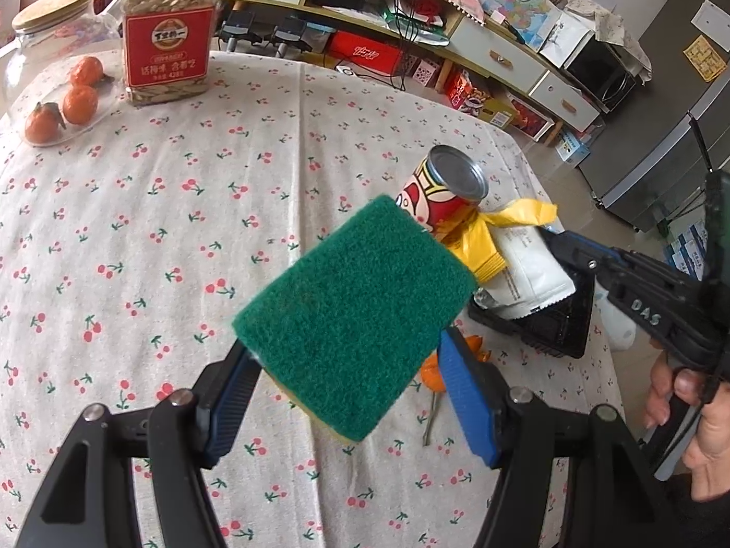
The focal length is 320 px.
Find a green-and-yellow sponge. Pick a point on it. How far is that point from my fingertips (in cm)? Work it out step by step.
Where the fingertips would meet: at (348, 336), depth ≈ 13.1 cm
Green-and-yellow sponge: at (343, 329), depth ≈ 10.0 cm
Forward = object depth − fingertip depth = 10.0 − 13.1 = -3.1 cm
Right of the fingertips ≈ -0.1 cm
Down from the fingertips ≈ -1.0 cm
Straight-line distance = √(forward² + right² + down²) = √((-3.1)² + (-0.1)² + (-1.0)²) = 3.3 cm
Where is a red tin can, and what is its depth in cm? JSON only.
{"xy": [447, 186], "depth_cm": 20.0}
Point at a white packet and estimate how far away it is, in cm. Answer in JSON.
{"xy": [532, 282], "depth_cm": 21.2}
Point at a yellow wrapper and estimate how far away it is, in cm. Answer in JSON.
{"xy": [468, 242], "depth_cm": 22.9}
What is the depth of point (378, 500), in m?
0.157
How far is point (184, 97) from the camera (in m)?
0.264
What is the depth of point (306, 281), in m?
0.104
